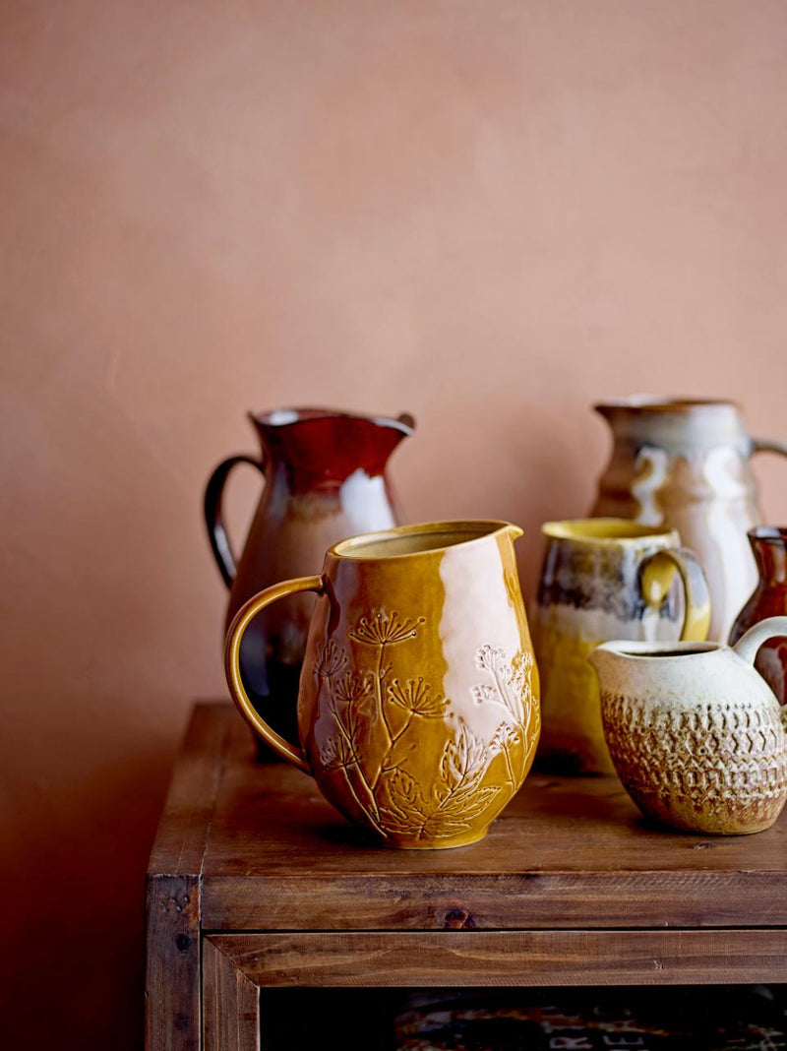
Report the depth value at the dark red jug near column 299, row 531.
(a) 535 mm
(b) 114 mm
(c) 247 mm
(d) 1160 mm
d
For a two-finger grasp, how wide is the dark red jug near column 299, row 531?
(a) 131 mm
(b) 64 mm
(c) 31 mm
a
